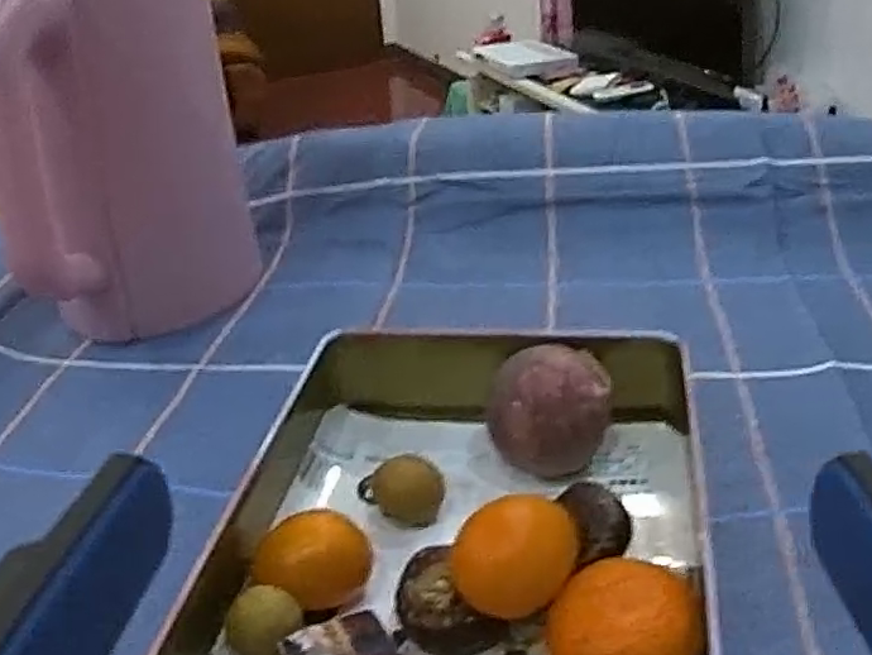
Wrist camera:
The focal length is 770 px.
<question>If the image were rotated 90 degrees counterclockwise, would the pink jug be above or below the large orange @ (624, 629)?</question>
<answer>below</answer>
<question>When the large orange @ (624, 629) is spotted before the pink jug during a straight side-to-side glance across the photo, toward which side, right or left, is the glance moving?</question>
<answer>left</answer>
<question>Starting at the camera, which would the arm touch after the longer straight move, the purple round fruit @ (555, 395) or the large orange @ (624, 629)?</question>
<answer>the purple round fruit</answer>
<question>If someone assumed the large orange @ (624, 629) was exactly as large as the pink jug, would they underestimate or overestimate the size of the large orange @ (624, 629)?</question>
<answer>overestimate</answer>
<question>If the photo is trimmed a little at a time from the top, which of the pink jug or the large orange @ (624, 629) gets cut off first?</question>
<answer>the pink jug</answer>
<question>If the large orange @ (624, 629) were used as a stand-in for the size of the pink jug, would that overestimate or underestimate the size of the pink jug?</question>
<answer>underestimate</answer>
